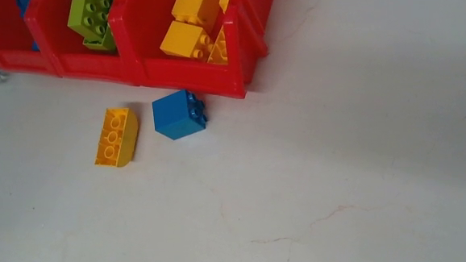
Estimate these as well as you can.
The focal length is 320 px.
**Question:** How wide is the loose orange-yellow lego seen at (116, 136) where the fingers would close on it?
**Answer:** The breadth of the loose orange-yellow lego seen at (116, 136) is about 4.0 centimetres.

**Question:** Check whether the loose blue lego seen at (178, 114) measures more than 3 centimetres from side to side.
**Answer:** yes

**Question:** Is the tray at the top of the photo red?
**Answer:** Yes, it is.

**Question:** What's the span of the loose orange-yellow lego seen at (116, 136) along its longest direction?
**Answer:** The maximum extent of the loose orange-yellow lego seen at (116, 136) is roughly 6.3 centimetres.

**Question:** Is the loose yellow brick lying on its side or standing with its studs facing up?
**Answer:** It is lying with its hollow underside showing, not with its studs facing up.

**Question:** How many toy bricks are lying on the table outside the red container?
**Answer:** Two bricks.

